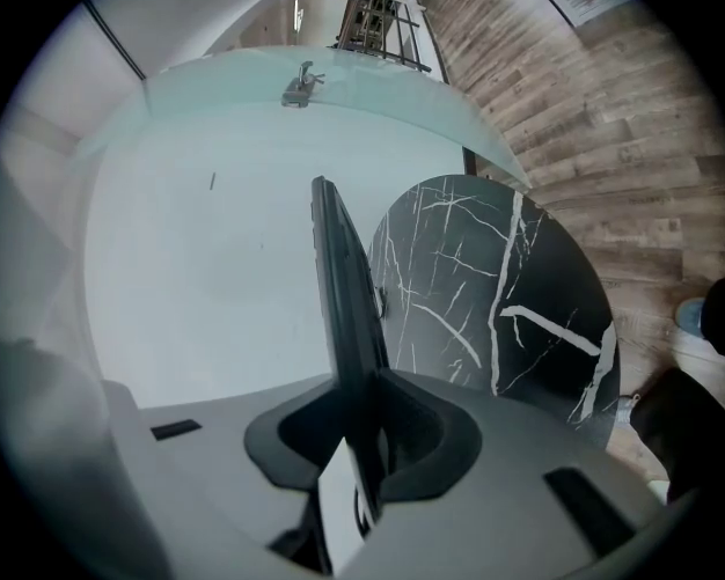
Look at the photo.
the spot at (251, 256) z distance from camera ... 25.9 in
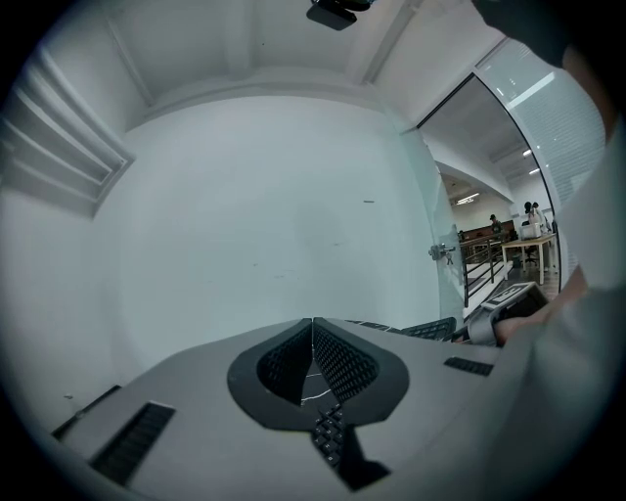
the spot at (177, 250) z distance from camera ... 27.1 in
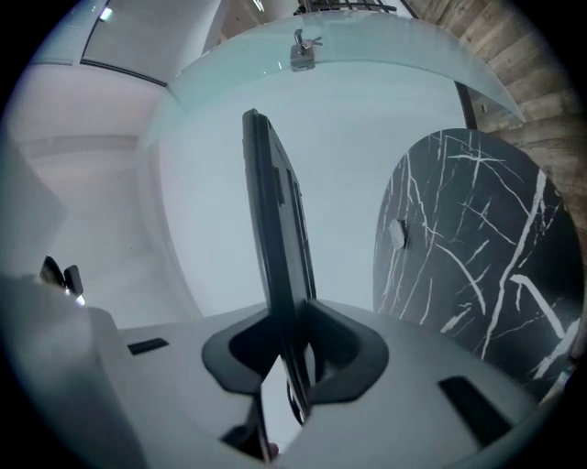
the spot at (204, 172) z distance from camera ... 33.9 in
